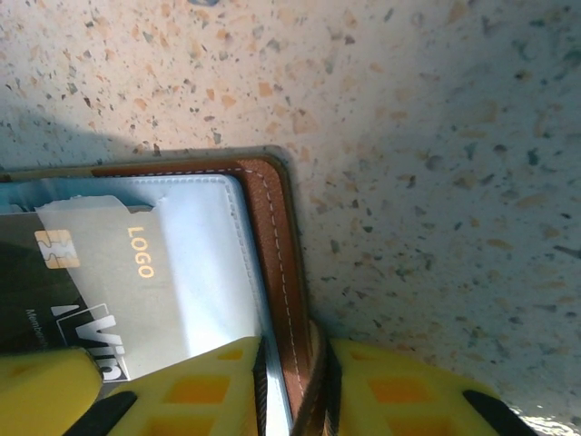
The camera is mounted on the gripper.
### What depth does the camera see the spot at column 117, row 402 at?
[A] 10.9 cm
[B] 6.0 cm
B

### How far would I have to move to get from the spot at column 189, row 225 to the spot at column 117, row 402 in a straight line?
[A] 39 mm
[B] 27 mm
A

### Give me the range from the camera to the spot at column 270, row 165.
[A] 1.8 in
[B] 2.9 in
B

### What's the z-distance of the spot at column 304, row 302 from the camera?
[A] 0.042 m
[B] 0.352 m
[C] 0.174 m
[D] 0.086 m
D

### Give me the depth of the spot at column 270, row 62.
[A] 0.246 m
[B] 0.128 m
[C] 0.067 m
C

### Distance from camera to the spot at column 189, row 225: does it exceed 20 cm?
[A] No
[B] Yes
A

